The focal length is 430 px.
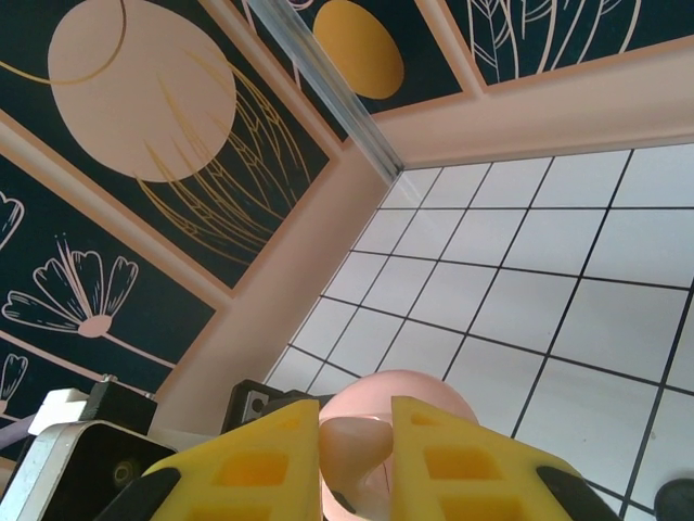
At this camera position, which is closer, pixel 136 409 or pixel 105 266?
pixel 136 409

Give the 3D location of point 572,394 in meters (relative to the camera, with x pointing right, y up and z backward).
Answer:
(0.212, -0.122, -0.400)

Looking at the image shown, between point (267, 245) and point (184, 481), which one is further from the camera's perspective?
point (267, 245)

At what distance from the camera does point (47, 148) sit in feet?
1.794

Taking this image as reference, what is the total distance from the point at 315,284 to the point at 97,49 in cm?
47.7

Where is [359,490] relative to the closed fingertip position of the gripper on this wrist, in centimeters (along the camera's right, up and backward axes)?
(0.1, -1.6, -0.2)

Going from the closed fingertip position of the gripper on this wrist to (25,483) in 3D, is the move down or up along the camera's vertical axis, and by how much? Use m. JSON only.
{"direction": "down", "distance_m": 0.028}

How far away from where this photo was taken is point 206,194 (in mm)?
681

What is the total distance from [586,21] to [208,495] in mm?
594

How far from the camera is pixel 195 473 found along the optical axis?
0.205 ft

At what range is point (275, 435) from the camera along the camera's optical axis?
0.074 meters

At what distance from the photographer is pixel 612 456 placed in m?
0.352

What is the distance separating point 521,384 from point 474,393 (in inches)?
2.00

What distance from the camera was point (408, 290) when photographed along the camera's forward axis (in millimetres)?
624

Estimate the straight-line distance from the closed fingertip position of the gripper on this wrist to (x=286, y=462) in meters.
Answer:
0.028

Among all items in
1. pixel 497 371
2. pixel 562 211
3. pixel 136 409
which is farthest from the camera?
pixel 562 211

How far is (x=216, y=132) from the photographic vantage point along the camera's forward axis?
68.1 centimetres

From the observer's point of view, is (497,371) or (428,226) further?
(428,226)

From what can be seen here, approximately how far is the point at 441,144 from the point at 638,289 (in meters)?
0.444

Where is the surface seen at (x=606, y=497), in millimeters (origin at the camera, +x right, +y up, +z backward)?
(208, -185, -338)

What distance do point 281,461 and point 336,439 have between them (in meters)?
0.024

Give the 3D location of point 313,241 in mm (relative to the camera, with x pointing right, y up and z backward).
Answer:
(-62, 44, -807)

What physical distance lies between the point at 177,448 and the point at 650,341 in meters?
0.412

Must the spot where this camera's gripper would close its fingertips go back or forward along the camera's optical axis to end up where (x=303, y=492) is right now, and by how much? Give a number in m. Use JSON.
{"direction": "back", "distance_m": 0.035}

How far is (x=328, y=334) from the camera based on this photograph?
26.51 inches

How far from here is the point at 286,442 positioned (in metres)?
0.072

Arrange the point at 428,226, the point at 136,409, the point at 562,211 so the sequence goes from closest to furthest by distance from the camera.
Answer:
the point at 136,409, the point at 562,211, the point at 428,226
